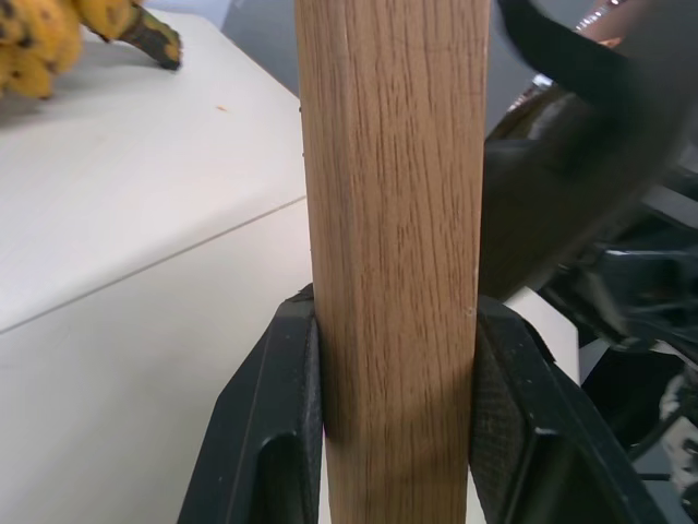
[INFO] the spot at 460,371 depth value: 7.6 cm
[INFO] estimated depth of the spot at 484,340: 7.7 cm
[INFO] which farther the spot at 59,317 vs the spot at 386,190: The spot at 59,317
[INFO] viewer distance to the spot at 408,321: 7.3 cm
